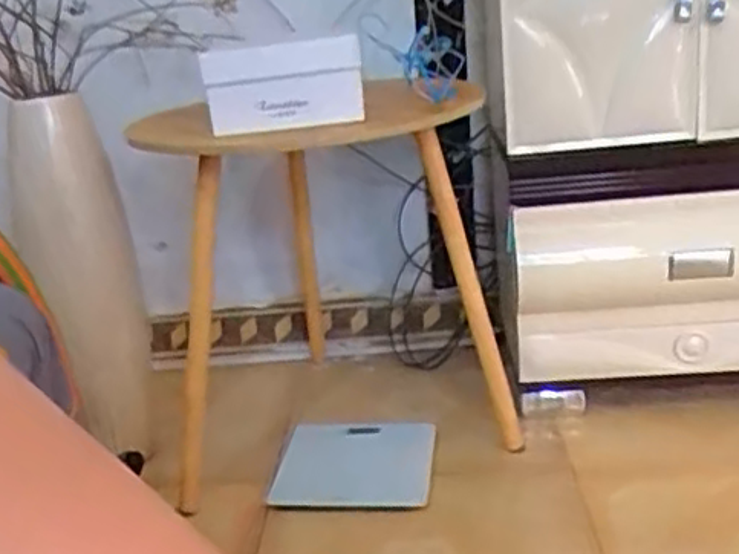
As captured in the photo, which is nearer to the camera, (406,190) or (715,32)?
(715,32)

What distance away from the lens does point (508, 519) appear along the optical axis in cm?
147.2

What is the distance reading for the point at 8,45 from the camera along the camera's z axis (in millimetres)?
1281

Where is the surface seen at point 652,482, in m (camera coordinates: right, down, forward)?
(0.431, 0.314, 1.377)

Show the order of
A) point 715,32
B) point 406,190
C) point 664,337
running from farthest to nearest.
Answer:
1. point 406,190
2. point 664,337
3. point 715,32

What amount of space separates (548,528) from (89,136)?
0.949 meters

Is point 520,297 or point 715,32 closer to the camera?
point 715,32

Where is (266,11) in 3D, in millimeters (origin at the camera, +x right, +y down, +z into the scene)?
(-187, -484, 1612)

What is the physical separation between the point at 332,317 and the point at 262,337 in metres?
0.154

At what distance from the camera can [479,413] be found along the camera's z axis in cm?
162.0

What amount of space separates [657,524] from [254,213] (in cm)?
90.6

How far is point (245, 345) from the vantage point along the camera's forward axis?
1805 millimetres

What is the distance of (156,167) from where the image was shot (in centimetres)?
171.0

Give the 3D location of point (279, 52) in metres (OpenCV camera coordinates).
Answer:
(-0.122, -0.302, 1.191)

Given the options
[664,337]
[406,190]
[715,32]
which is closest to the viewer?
[715,32]

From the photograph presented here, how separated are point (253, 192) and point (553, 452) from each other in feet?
2.399

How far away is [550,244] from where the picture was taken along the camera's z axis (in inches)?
56.79

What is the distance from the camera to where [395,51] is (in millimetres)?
1372

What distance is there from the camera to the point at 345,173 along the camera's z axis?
1.792 m

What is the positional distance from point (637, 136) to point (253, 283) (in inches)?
32.43

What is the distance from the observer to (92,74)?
153.7 cm

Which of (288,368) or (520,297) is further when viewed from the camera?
(288,368)

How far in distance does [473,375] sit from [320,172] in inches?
20.33
